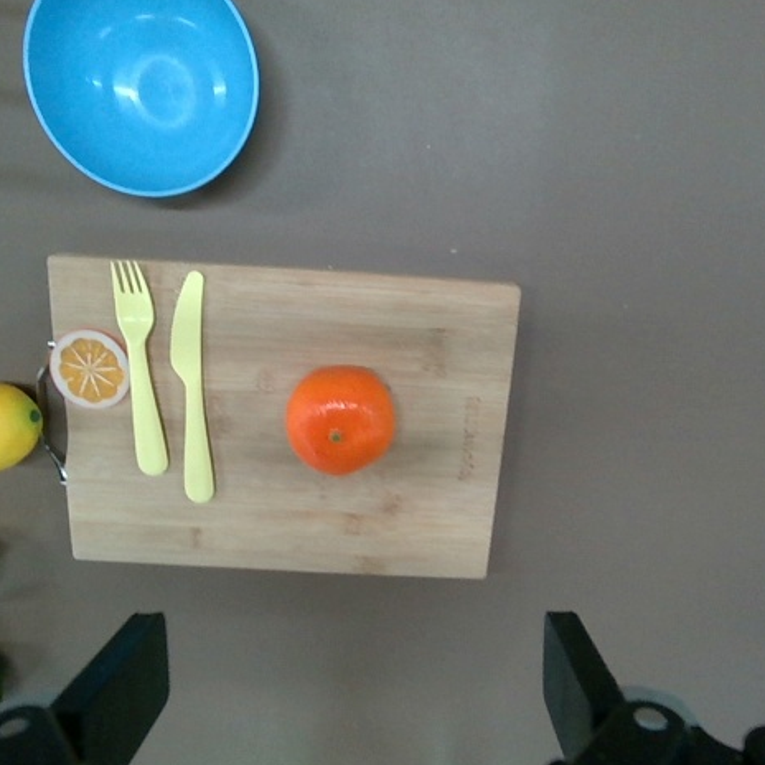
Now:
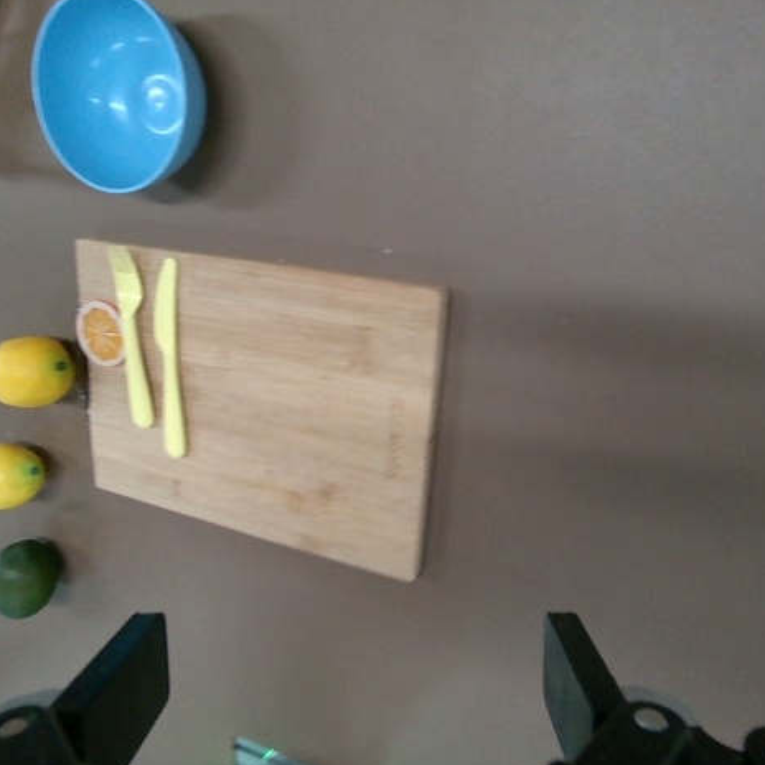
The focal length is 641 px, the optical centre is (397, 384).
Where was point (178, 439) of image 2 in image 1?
[203, 479]
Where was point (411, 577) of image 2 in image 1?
[482, 575]
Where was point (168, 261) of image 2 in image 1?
[193, 275]
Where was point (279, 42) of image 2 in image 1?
[332, 31]
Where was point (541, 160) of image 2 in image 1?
[606, 161]
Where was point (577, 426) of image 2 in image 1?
[635, 400]
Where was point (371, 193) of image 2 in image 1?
[437, 193]
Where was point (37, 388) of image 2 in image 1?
[5, 447]
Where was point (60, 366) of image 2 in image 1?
[33, 416]
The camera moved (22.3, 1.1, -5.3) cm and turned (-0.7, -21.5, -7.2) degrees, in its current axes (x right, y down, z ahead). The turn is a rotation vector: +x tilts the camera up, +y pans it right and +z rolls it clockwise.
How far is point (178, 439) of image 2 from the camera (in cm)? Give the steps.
Same point in image 1: (203, 479)
Lens distortion: small
With the camera's turn undone = (203, 479) rotated by (0.7, 21.5, 7.2) degrees = (439, 458)
Parallax in x = 439 - 178 = 261 px
Pixels from centre = 439 - 397 = 42 px
Depth = (focal length × move right - pixels from centre × move ahead) / parallax = (641 × 22.3 - 42 × (-5.3)) / 261 = (14294.3 - (-222.6)) / 261 = 14516.9 / 261 = 55.6 cm
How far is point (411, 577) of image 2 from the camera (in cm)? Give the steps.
Same point in image 1: (482, 575)
Lens distortion: small
With the camera's turn undone = (482, 575) rotated by (0.7, 21.5, 7.2) degrees = (722, 616)
Parallax in x = 722 - 411 = 311 px
Pixels from centre = 722 - 397 = 325 px
Depth = (focal length × move right - pixels from centre × move ahead) / parallax = (641 × 22.3 - 325 × (-5.3)) / 311 = (14294.3 - (-1722.5)) / 311 = 16016.8 / 311 = 51.5 cm
